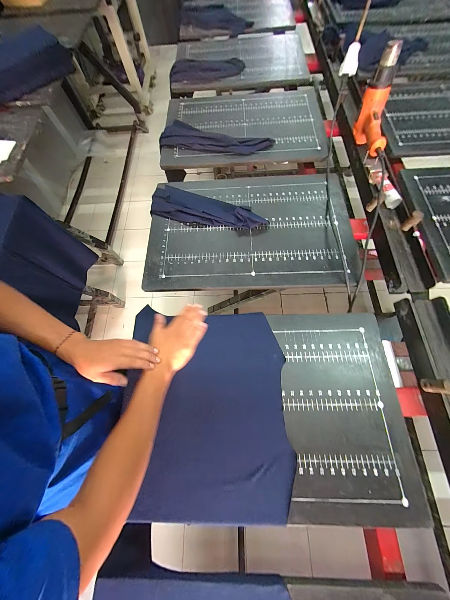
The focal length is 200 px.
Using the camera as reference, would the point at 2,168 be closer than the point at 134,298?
Yes

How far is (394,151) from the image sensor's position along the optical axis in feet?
2.350

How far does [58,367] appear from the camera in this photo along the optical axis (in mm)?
384

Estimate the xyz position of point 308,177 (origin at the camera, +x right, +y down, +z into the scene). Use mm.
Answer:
(274, -401, 666)

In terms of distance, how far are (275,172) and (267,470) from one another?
2.941ft

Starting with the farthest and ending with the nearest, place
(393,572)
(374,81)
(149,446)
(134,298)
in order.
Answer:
(134,298)
(374,81)
(393,572)
(149,446)

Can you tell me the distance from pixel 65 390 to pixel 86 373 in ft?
0.129

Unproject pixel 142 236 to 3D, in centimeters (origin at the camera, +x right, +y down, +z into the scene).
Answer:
(-77.1, -58.6, 189.1)

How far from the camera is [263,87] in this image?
0.903 metres

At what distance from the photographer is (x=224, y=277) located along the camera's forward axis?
0.558 meters

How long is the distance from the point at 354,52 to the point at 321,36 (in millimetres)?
505

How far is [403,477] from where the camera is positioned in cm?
39.5

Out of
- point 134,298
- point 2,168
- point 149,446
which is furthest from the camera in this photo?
point 134,298

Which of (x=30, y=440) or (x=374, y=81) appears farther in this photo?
(x=374, y=81)

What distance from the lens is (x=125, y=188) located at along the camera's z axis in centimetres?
195.8

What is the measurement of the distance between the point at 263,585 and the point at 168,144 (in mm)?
1215

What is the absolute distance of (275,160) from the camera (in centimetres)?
73.2

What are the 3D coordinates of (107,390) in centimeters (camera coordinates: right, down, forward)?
(-27.2, 21.0, 47.3)

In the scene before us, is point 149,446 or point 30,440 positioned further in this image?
point 149,446

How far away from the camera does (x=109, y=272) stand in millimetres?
1682

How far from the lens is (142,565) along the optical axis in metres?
0.378

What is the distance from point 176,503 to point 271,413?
24.8 cm

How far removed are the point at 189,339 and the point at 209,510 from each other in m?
0.322
